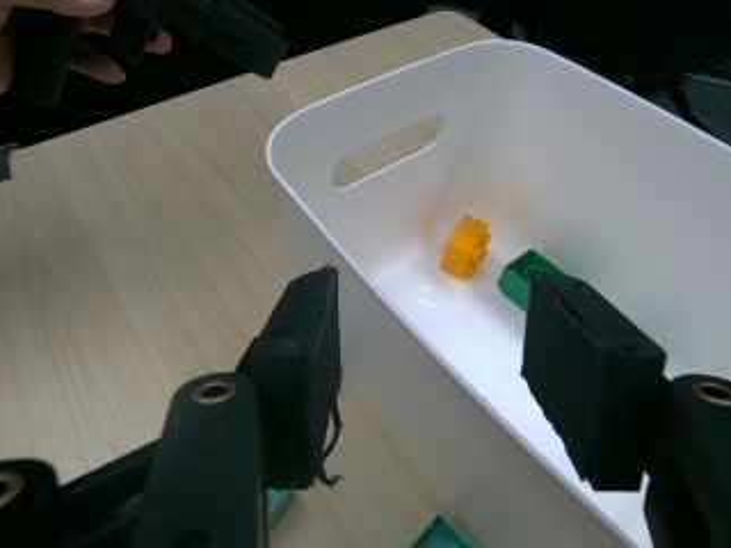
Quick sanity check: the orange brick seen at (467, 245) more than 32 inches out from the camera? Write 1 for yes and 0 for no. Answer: 0
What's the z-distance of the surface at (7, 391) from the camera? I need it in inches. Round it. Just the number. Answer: 12
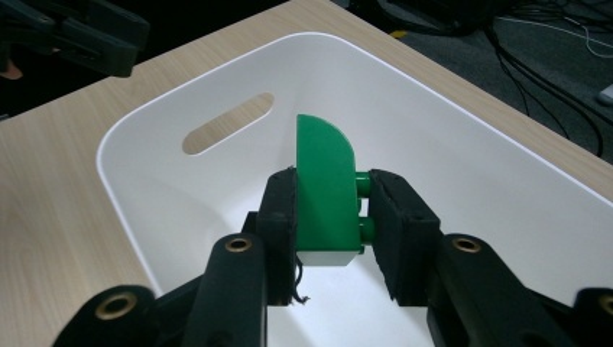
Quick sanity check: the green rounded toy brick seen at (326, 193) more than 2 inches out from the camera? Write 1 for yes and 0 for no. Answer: 1
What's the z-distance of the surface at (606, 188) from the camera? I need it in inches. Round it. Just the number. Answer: 13
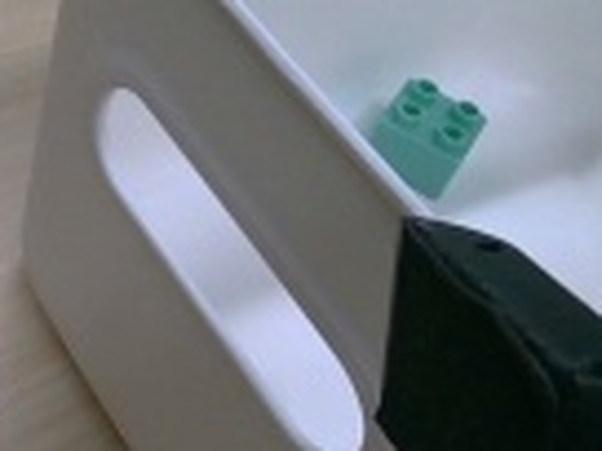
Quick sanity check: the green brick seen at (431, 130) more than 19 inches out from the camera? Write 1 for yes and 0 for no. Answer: 0
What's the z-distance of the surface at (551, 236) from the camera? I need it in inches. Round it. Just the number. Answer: 15
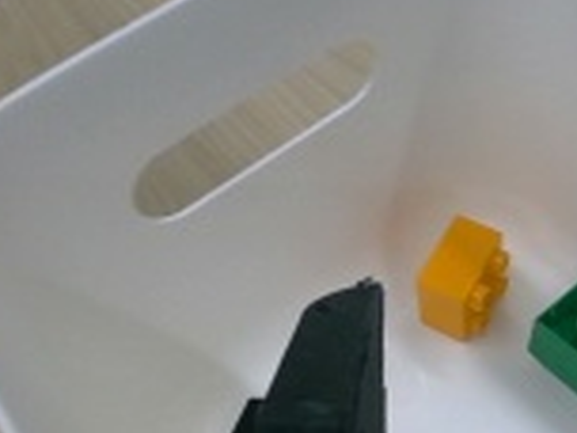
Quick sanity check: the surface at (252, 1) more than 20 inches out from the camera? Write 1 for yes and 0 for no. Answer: 0
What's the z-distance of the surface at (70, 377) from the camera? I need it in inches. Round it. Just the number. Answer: 9
